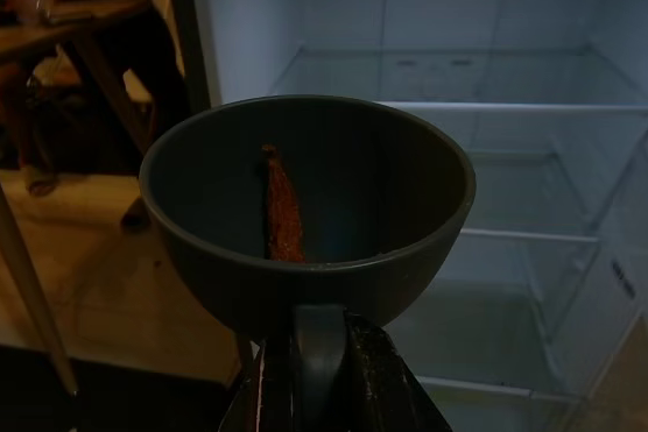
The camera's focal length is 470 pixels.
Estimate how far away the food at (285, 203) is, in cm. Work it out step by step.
Real size: about 1.1 cm
Edge pixels: (267, 204), (297, 203)
Size in pixels = sqrt((297 - 267)^2 + (204 - 203)^2) = 30 px
Depth = focal length * real size / size in pixels = 470 * 1.1 / 30 = 17.2 cm
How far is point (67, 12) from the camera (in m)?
1.016
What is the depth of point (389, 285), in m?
0.109
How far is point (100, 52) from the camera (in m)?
1.087
